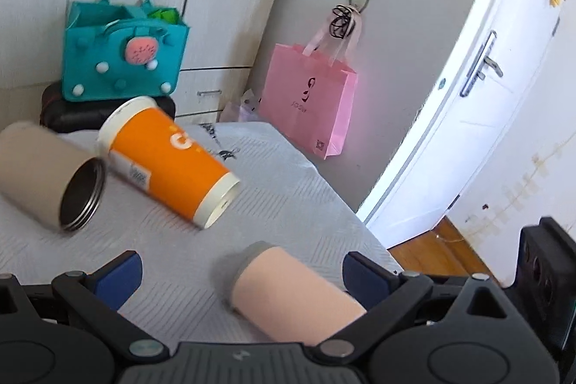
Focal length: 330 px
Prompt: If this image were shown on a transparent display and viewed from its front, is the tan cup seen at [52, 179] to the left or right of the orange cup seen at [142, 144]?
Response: left

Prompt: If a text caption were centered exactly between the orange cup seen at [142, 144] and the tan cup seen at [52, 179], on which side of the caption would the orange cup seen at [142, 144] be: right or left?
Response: right

